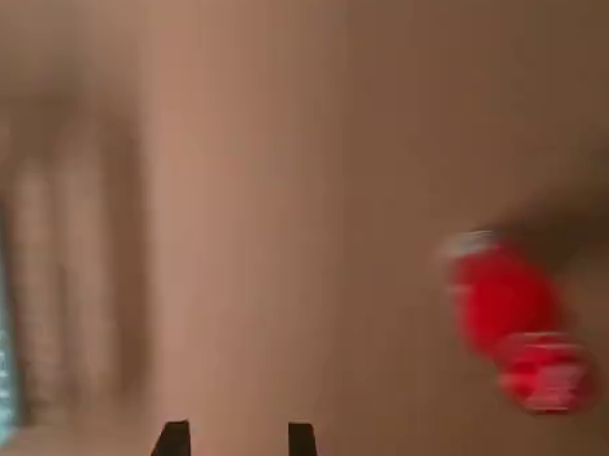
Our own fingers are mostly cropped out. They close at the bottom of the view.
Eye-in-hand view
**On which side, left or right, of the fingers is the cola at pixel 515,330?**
right

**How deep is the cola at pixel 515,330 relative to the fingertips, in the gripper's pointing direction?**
approx. 84 mm

